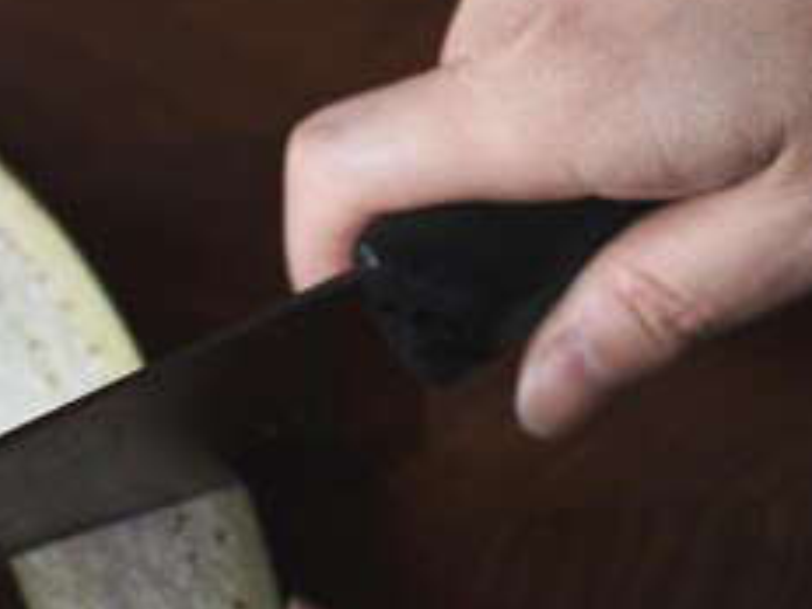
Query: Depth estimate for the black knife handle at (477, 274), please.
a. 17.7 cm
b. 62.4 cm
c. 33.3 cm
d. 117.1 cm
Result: b
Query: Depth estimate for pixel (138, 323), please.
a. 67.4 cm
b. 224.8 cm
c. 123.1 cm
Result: a
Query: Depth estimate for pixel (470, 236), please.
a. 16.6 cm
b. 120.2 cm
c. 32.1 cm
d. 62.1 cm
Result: d
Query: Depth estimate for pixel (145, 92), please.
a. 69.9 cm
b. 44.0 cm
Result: a
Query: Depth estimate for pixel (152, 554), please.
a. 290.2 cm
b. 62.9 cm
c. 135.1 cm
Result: b
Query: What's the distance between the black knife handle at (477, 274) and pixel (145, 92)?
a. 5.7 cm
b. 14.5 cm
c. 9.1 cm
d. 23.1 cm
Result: c
